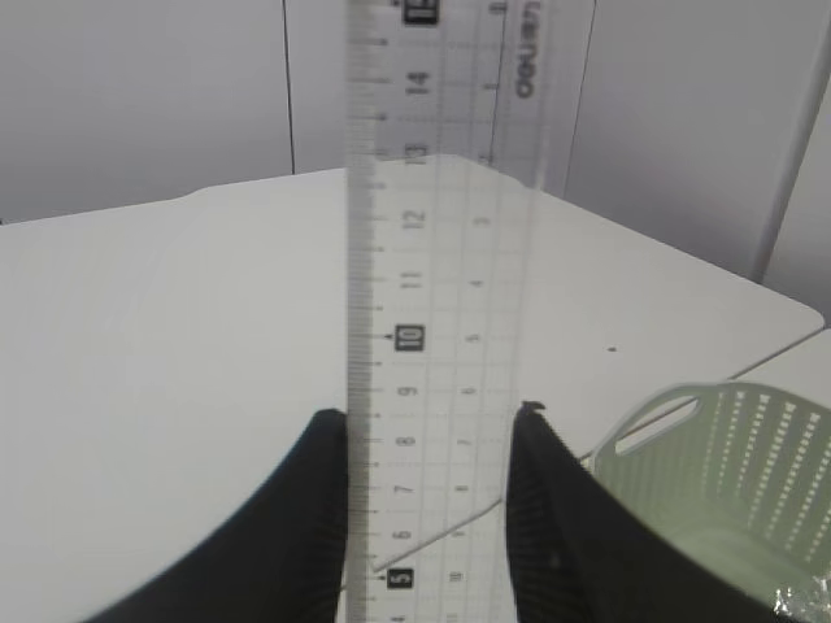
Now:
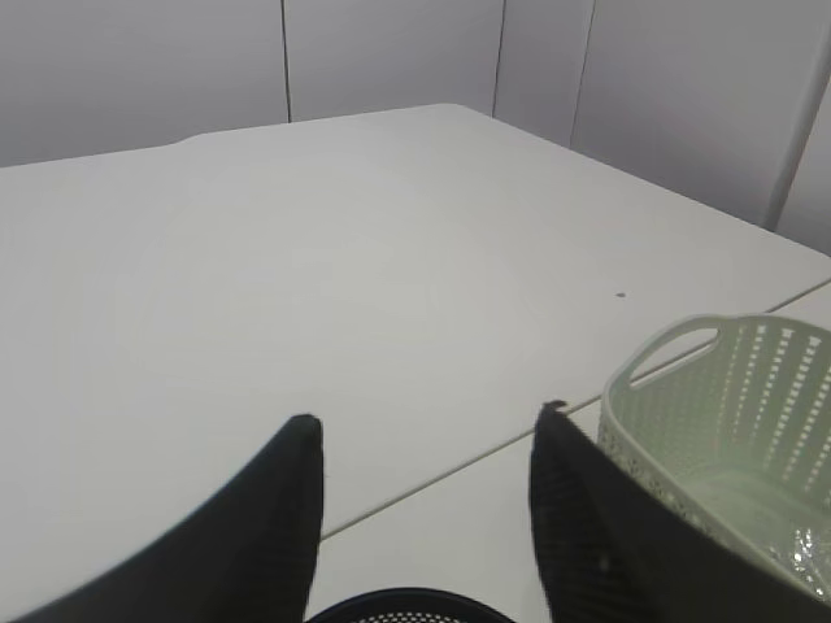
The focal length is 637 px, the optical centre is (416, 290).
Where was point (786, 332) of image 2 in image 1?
[763, 398]
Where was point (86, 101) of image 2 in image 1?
[100, 157]
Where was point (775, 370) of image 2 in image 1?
[755, 433]
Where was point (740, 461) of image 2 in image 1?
[725, 519]
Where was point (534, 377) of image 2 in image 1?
hidden
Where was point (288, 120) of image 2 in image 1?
[293, 171]
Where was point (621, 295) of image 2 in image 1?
[612, 349]
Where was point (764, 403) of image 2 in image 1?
[745, 464]
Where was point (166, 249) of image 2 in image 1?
[176, 304]
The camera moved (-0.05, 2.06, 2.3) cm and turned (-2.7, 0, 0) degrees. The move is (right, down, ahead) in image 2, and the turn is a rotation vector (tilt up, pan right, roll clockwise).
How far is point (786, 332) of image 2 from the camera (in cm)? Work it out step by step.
In image 1: (763, 398)
Lens distortion: small
Corrected for the turn = (763, 398) rotated by (2.7, 0, 0) degrees = (761, 367)
Shift in y = 367 - 332 = 35 px
Pixels from centre = 367 - 290 = 77 px
Depth = (focal length * move down - pixels from centre * move ahead) / shift = (637 * 2.06 - 77 * 2.3) / 35 = (1312.22 - 177.1) / 35 = 1135.12 / 35 = 32.4 cm
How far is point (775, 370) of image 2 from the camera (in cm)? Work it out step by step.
In image 1: (755, 433)
Lens distortion: small
Corrected for the turn = (755, 433) rotated by (2.7, 0, 0) degrees = (752, 402)
Shift in y = 402 - 370 = 32 px
Pixels from centre = 402 - 290 = 112 px
Depth = (focal length * move down - pixels from centre * move ahead) / shift = (637 * 2.06 - 112 * 2.3) / 32 = (1312.22 - 257.6) / 32 = 1054.62 / 32 = 33.0 cm
